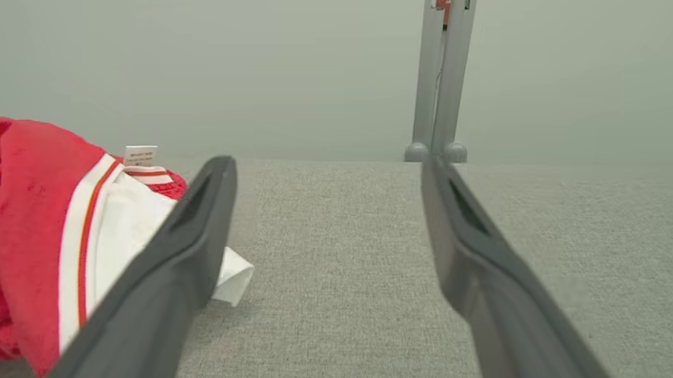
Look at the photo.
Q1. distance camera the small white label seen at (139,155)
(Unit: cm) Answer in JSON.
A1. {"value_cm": 36}

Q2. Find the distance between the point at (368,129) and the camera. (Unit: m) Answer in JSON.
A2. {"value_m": 0.79}

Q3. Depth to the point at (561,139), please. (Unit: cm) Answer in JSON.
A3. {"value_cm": 81}

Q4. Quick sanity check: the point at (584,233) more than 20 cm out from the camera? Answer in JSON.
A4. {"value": true}

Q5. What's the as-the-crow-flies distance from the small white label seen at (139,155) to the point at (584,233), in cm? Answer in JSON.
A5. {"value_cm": 35}

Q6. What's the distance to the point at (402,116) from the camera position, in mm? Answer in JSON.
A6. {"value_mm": 780}

